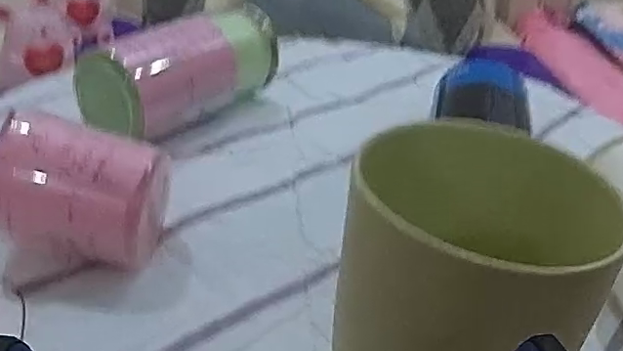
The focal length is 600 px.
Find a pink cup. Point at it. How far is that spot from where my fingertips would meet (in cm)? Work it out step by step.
Where the fingertips would meet: pixel (268, 327), depth ≈ 13.1 cm
Pink cup: pixel (68, 187), depth ≈ 24.0 cm
Ahead = object depth − fingertip depth = 24.0 − 13.1 = 10.9 cm
Right of the fingertips ≈ -8.3 cm
Down from the fingertips ≈ -2.8 cm
Distance = √(ahead² + right² + down²) = √(10.9² + (-8.3)² + (-2.8)²) = 14.0 cm
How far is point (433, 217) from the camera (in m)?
0.192
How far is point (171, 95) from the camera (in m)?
0.355
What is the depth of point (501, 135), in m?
0.182
